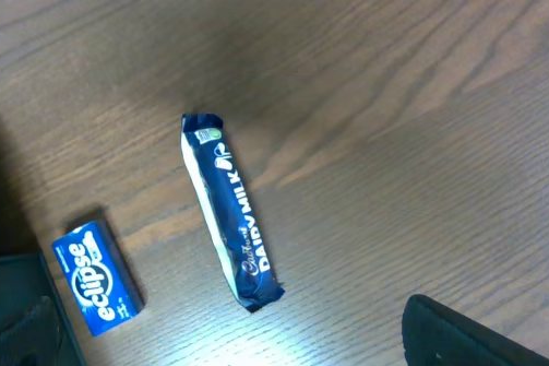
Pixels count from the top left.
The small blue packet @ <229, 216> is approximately 0.034 m in width.
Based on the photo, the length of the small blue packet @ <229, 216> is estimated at 0.145 m.
